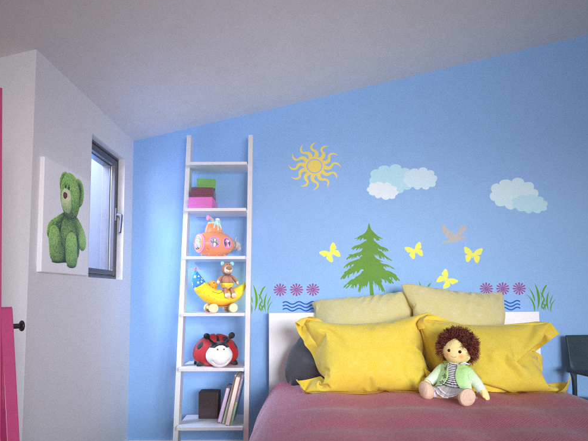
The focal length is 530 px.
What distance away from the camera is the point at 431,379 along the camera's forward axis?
2.30 meters

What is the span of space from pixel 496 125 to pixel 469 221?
0.61 meters

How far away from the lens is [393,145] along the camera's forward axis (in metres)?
3.21

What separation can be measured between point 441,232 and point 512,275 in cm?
48

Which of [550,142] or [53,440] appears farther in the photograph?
[550,142]

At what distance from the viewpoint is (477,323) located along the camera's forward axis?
2.69 meters

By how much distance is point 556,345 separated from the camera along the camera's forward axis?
305 cm

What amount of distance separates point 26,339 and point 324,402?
1.18m

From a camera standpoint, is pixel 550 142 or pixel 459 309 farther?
pixel 550 142

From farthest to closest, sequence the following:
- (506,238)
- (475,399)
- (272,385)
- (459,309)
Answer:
(506,238), (272,385), (459,309), (475,399)

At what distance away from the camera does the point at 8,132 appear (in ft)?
6.47

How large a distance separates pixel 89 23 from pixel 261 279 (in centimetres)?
167

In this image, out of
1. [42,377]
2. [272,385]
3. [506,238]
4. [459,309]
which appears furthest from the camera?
[506,238]

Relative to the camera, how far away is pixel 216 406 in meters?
2.80

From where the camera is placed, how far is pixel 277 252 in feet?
10.2

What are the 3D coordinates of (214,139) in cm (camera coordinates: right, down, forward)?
(-48, -49, 322)

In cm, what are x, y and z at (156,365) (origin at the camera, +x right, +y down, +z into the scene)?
(-81, 85, 303)

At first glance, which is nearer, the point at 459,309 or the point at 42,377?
the point at 42,377

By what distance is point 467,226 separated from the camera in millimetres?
3145

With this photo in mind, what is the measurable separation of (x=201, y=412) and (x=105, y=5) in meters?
2.02

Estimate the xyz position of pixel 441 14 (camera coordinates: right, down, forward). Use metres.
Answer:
(0.70, -0.97, 2.55)

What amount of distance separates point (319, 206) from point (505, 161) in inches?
45.4

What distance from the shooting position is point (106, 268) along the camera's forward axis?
2.87 m
